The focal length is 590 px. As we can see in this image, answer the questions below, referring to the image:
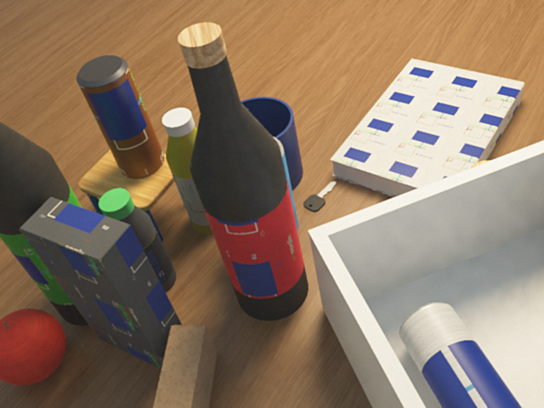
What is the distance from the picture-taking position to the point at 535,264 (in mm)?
577

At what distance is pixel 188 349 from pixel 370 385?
0.16 m

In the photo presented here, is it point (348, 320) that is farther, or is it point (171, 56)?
point (171, 56)

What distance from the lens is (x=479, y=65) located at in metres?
0.81

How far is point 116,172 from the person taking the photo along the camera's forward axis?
2.235 feet

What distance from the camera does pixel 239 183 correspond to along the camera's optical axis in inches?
17.74

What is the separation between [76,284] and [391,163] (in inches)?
14.38

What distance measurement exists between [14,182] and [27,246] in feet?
0.23

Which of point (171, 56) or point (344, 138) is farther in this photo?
point (171, 56)

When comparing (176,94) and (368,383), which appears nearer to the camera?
(368,383)

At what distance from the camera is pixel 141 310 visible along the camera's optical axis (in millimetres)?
503

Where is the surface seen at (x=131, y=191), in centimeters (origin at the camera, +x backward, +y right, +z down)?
(-65.5, -15.7, -1.4)

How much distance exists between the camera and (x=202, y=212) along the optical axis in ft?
2.14

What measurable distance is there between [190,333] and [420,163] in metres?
0.32

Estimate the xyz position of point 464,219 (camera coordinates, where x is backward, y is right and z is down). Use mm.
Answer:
(-546, 180, 15)

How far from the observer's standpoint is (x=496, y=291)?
0.56 m

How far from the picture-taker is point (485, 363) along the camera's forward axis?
18.31 inches

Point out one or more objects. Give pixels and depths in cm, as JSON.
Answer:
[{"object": "key", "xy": [319, 199], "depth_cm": 68.5}, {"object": "book", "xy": [427, 128], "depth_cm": 70.1}, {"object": "box", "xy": [104, 277], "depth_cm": 46.0}, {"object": "can", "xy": [121, 116], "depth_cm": 60.0}]
